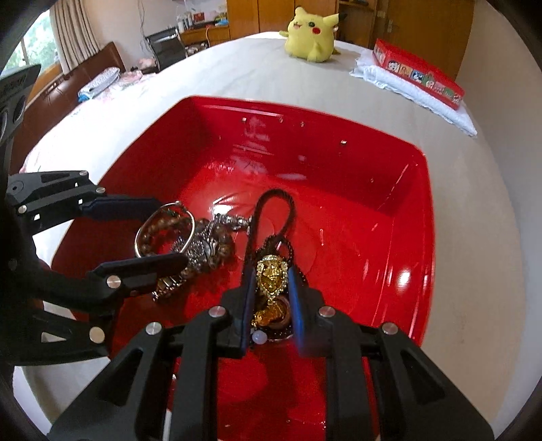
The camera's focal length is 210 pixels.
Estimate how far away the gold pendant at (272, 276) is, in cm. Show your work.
Actual size ≈ 2.8 cm
Endpoints: (272, 254), (272, 300)
Apparent size = 300 - 254 = 46 px
Depth = focal length × actual size / apparent size = 210 × 2.8 / 46 = 12.8 cm
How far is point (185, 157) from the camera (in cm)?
21.6
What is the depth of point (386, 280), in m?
0.15
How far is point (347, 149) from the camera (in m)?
0.17
